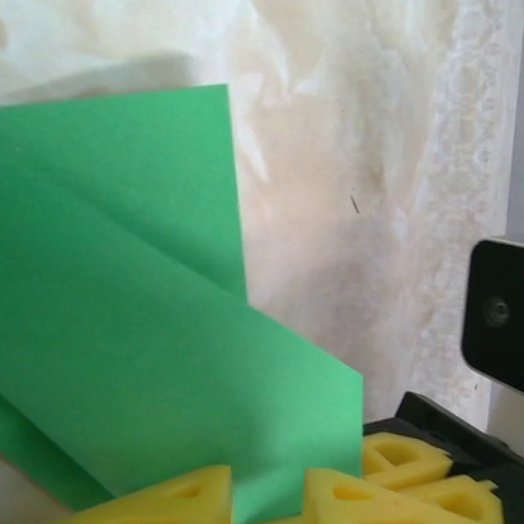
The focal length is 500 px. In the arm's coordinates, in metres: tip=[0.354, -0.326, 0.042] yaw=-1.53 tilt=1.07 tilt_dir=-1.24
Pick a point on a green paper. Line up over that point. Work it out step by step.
Green paper: pixel (141, 367)
Where the gripper would land: (164, 457)
Error right in the picture: about -0.020 m
Error up in the picture: about 0.028 m
Picture right, in the arm's axes = (cos(yaw), sin(yaw)) = (cos(-1.53), sin(-1.53)) = (0.041, -0.999)
Picture up, in the arm's axes = (-sin(yaw), cos(yaw)) = (0.999, 0.041)
Move = error right * picture right + error up * picture up = -0.020 * (0.041, -0.999) + 0.028 * (0.999, 0.041) = (0.027, 0.021) m
Target = tip + move = (0.354, -0.326) + (0.027, 0.021) = (0.381, -0.305) m
Length of the move = sqrt(0.027^2 + 0.021^2) = 0.034 m
Lined up already (within 0.02 m)? 0.034 >= 0.02, so no
